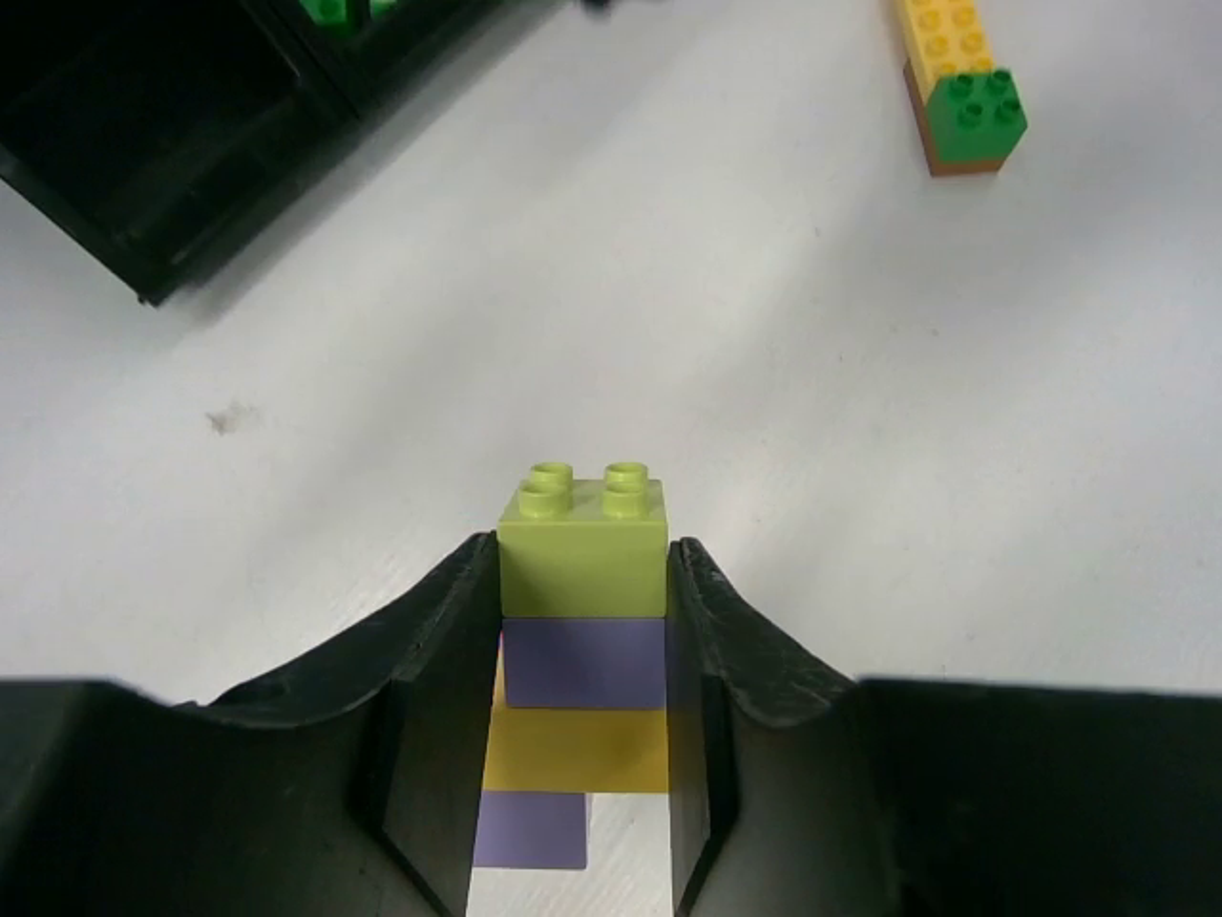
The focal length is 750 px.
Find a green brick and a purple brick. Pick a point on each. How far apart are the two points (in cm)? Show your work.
Green brick: pixel (583, 543), depth ≈ 13.7 cm
Purple brick: pixel (592, 663), depth ≈ 14.2 cm
Difference in the image plane ≈ 2.3 cm
Depth difference = 14.2 - 13.7 = 0.5 cm
Distance = √(difference in the image plane² + depth difference²) = √(2.3² + 0.5²) = 2.4 cm
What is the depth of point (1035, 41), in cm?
36.2
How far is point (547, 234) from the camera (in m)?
0.34
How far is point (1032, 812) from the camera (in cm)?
3.0
